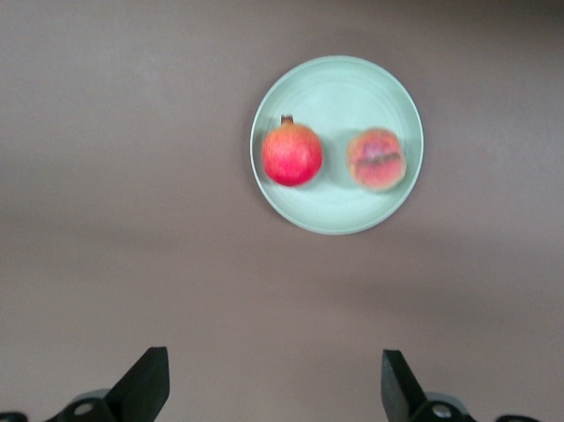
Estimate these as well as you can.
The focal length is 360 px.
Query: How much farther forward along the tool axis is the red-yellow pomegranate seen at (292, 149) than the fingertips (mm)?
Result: Approximately 271 millimetres.
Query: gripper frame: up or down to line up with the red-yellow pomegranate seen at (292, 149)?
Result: It's up.
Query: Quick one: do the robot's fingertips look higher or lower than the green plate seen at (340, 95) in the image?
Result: In the image, the robot's fingertips appear lower than the green plate seen at (340, 95).
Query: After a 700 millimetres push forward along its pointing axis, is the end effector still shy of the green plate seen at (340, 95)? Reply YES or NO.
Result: NO
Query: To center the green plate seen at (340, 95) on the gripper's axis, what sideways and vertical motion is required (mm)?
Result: Approximately 64 millimetres right and 194 millimetres up.
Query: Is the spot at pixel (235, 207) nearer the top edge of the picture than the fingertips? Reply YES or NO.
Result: YES.
